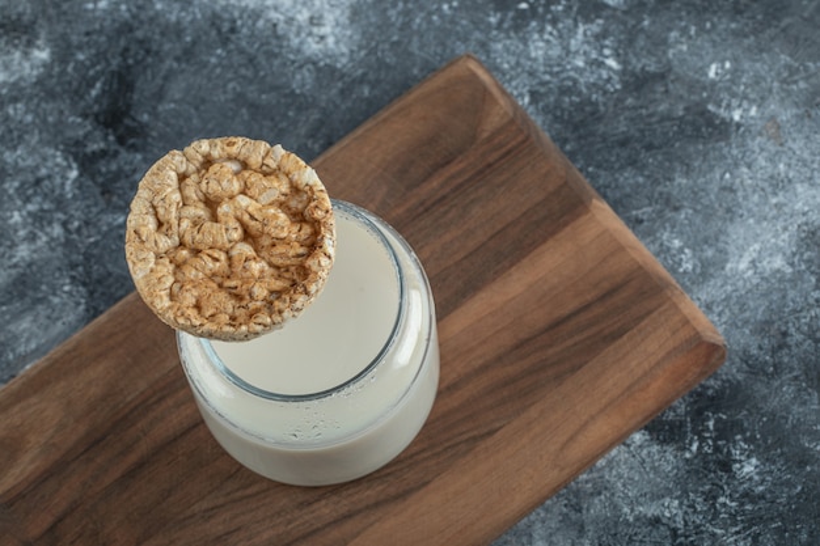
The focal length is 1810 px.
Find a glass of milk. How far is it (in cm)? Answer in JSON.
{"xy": [329, 368], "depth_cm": 67.6}
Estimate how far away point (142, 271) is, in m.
0.62
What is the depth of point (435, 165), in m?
0.78
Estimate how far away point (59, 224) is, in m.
0.88
